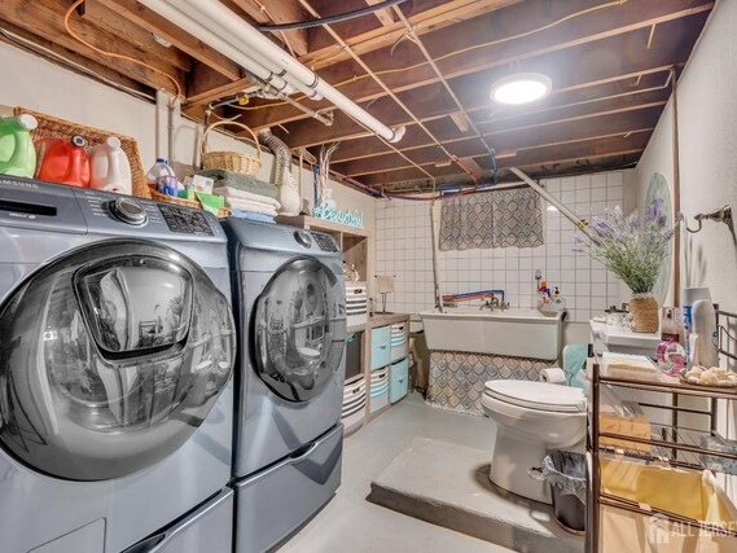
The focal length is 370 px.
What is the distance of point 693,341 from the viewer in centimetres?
115

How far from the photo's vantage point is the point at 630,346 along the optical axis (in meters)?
1.60

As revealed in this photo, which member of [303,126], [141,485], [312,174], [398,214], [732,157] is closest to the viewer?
[141,485]

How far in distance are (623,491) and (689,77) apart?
1786 millimetres

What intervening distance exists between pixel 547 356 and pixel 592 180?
62.6 inches

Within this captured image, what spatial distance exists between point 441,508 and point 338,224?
6.09ft

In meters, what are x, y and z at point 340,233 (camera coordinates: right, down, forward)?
(-0.22, -0.33, 2.83)

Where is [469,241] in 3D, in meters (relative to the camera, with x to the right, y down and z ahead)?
(1.01, -0.35, 3.65)

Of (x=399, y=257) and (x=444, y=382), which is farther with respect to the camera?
(x=399, y=257)

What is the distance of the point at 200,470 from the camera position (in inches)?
44.6

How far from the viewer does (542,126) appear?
2.63m

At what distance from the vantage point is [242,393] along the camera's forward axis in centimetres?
129

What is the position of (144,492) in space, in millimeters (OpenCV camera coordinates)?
(-593, 573, 980)

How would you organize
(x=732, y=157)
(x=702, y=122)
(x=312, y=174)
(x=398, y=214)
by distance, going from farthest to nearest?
1. (x=398, y=214)
2. (x=312, y=174)
3. (x=702, y=122)
4. (x=732, y=157)

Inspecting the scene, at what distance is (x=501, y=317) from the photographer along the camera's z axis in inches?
121

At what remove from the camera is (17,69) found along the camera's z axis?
1.55 m

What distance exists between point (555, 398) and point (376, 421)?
1.62 metres

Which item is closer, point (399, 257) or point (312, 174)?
point (312, 174)

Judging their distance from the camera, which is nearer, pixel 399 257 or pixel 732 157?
pixel 732 157

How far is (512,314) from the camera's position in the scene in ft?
10.8

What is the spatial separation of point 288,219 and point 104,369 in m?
1.74

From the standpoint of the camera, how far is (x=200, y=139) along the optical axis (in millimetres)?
2299

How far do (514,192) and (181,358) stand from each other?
3.26 metres
